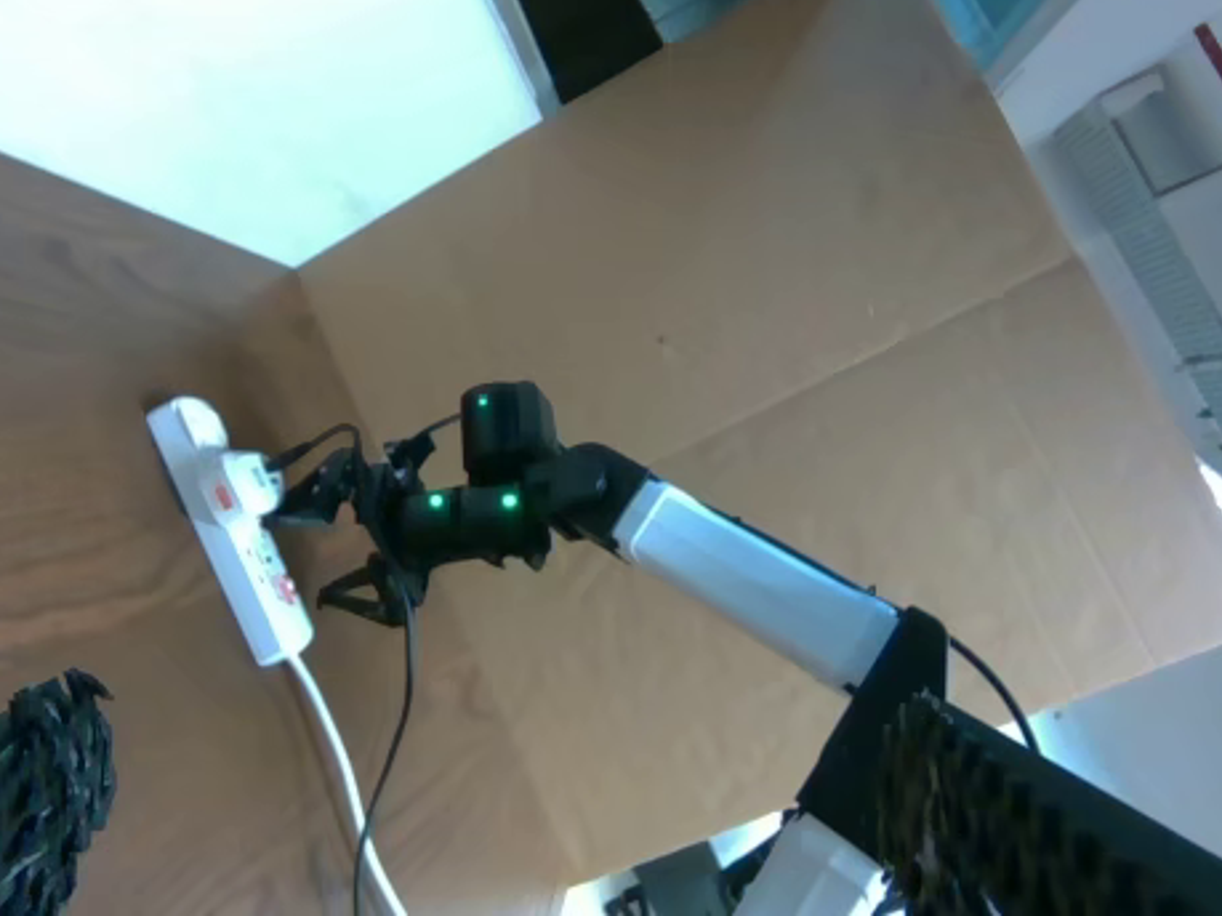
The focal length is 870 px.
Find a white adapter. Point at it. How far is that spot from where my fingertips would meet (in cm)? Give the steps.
Where the fingertips would meet: at (489, 742), depth ≈ 9.5 cm
White adapter: at (230, 488), depth ≈ 61.0 cm
Forward = object depth − fingertip depth = 61.0 − 9.5 = 51.5 cm
Right of the fingertips ≈ -18.8 cm
Down from the fingertips ≈ 0.3 cm
Straight-line distance = √(forward² + right² + down²) = √(51.5² + (-18.8)² + 0.3²) = 54.8 cm
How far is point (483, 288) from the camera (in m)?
1.018
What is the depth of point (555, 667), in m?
1.016
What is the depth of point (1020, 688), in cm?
88.6
